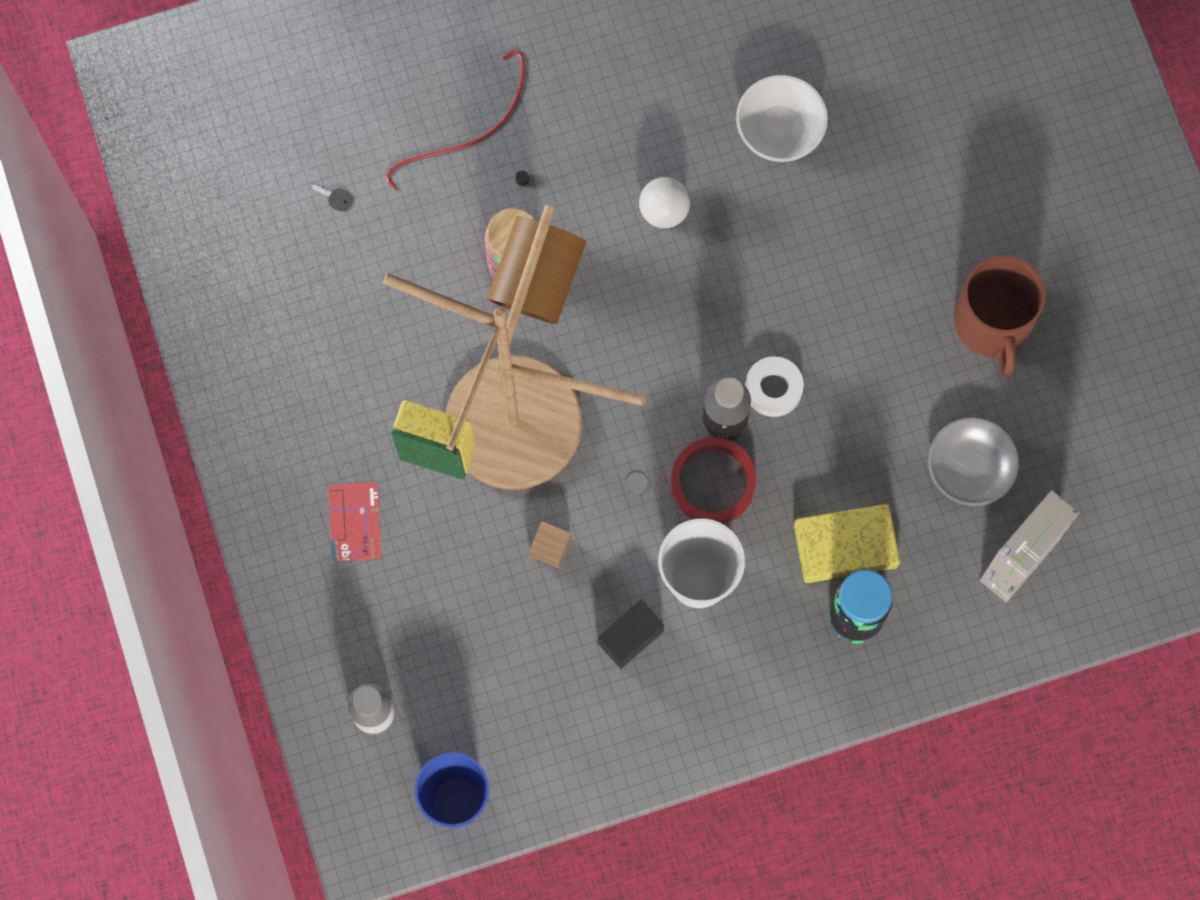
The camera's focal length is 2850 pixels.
<question>How far from the camera would you say the coin located at <637, 482> is? No need to be exact. Tell me briefly.</question>
<answer>Around 3.2 meters.</answer>
<question>Say the depth of the mug located at <546, 272>. No need to be exact. Tell me briefly.</question>
<answer>About 2.9 meters from the camera.</answer>
<question>So is the bowl located at <781, 118> further from the camera than 4.4 meters, would you say? Answer yes or no.</question>
<answer>no</answer>
